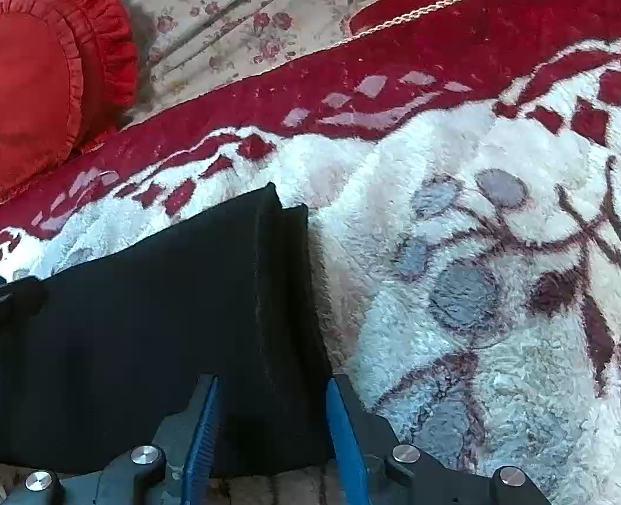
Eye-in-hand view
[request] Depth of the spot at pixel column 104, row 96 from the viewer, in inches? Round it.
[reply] Roughly 15 inches
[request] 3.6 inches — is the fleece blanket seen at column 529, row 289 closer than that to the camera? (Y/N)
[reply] N
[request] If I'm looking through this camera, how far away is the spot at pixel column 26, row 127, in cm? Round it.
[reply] Roughly 35 centimetres
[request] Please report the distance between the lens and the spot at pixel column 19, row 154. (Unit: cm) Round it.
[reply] Roughly 38 centimetres
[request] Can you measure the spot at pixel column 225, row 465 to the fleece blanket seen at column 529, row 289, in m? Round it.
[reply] Roughly 0.13 metres
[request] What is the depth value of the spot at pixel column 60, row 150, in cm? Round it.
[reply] Roughly 40 centimetres
